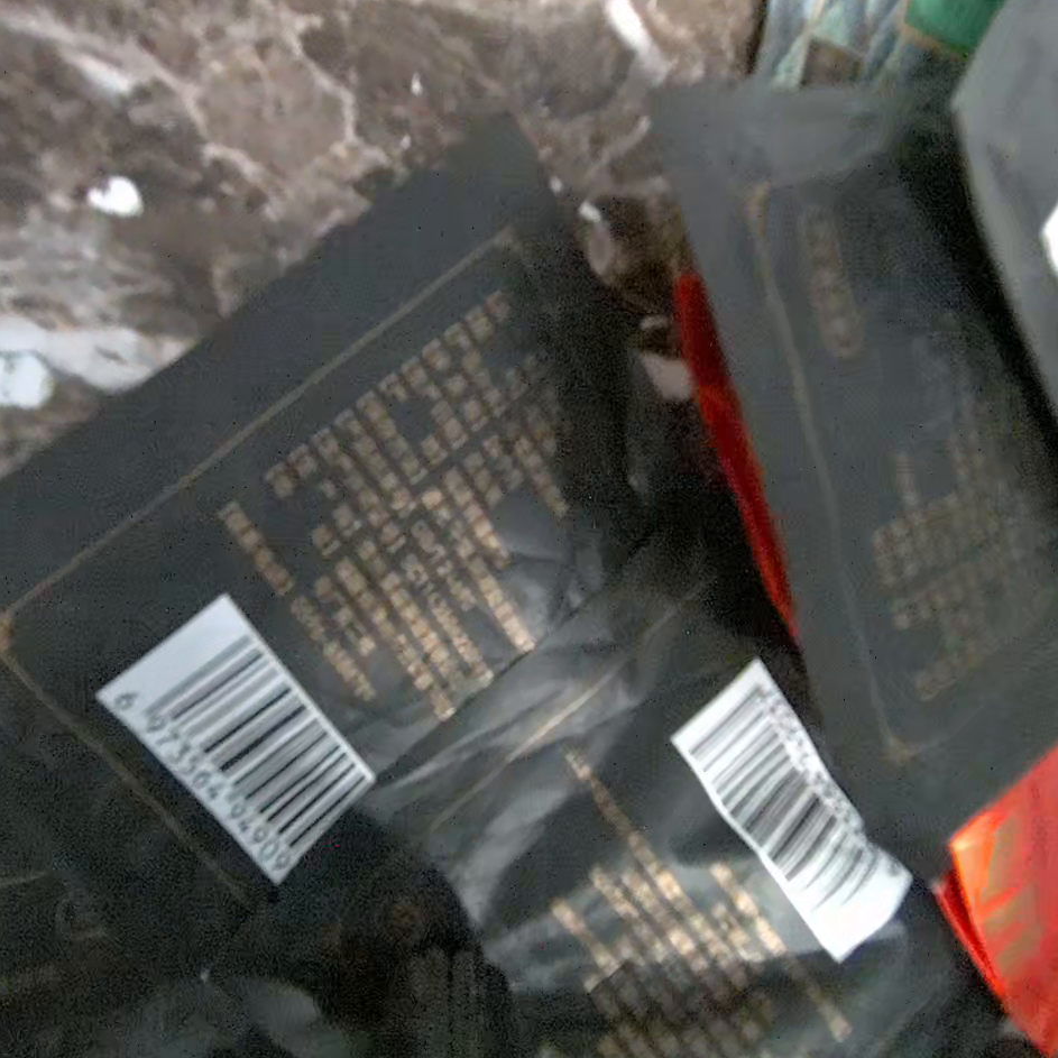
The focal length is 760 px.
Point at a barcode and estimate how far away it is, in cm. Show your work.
Location: (210, 700)
Opposite edges: (159, 644), (332, 824)
Span in pixels = √((332 − 159)² + (824 − 644)²) = 250 px
Physical span ≈ 2.6 cm
Depth = focal length × physical span / span in pixels = 760 × 2.6 / 250 = 7.9 cm
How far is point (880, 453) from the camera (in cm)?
8.1
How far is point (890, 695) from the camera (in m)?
0.08
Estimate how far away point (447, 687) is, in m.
0.09
